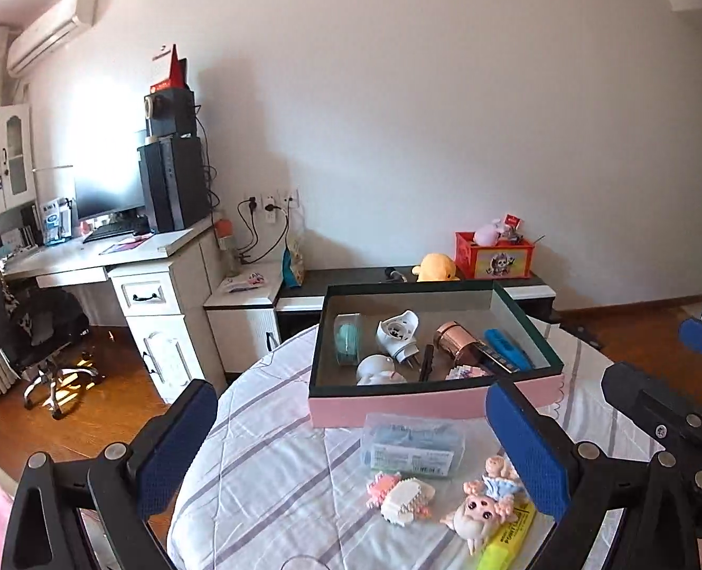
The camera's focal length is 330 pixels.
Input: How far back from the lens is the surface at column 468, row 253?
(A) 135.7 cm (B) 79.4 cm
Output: A
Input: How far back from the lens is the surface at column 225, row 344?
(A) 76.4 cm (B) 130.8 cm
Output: B
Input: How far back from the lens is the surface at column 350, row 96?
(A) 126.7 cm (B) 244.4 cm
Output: A
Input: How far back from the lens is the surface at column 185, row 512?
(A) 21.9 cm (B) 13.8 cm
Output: A
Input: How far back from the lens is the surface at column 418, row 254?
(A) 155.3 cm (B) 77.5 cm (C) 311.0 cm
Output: A
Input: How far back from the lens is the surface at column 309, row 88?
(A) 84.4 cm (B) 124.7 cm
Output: B
